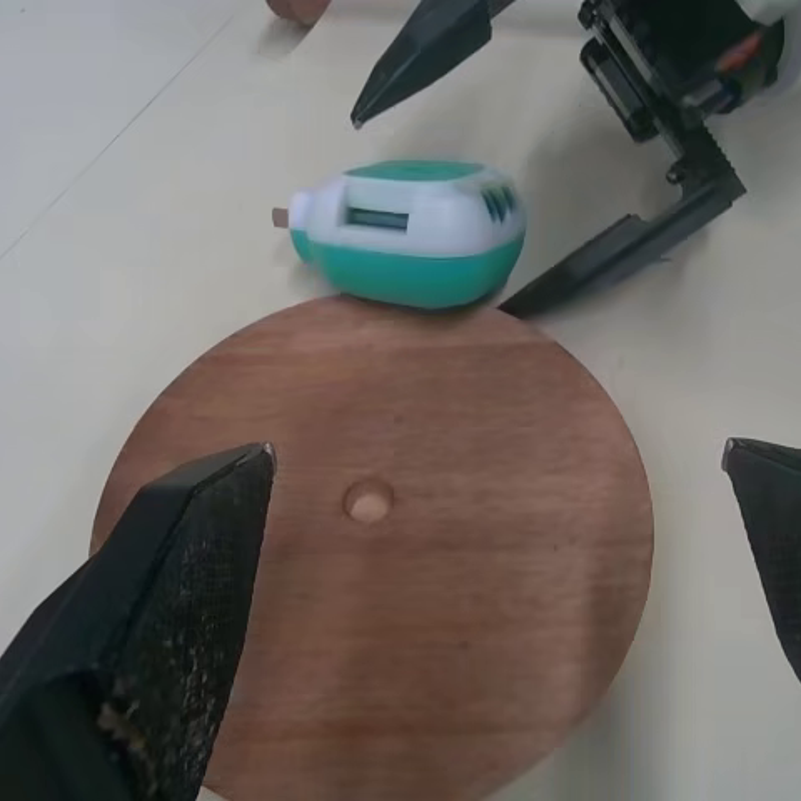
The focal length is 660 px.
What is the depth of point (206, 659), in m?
0.07
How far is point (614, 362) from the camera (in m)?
0.21
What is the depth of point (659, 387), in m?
0.20
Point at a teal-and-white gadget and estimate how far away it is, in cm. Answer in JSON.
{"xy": [406, 232], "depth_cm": 18.5}
